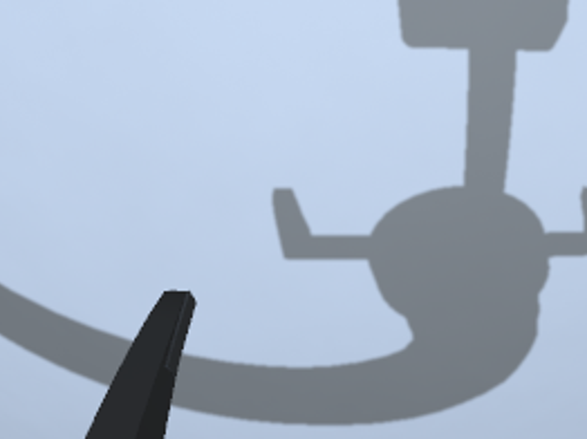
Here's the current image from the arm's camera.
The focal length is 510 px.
Operator: distance from the surface at (455, 146) to the surface at (308, 66)? No need to be exact.
Robot: 6 centimetres
Operator: what depth is the surface at (455, 146) at
No need to be exact.
Robot: 17 centimetres
Operator: Estimate depth: the surface at (332, 283). No need to be exact.
Robot: 22 centimetres
Operator: depth of the surface at (265, 155)
No need to be exact.
Robot: 18 centimetres
Operator: Tell me how far it is between the surface at (411, 319) and the surface at (453, 115). No need to be exact.
Robot: 11 centimetres
Operator: I want to know how far the surface at (453, 115) is from the camera. No need to be exact.
Robot: 16 centimetres
Operator: So how far away from us is the surface at (135, 305) in this picture? No need to be exact.
Robot: 26 centimetres
Operator: How far is the surface at (308, 66) from where the picture was taken? No need to be exact.
Robot: 16 centimetres
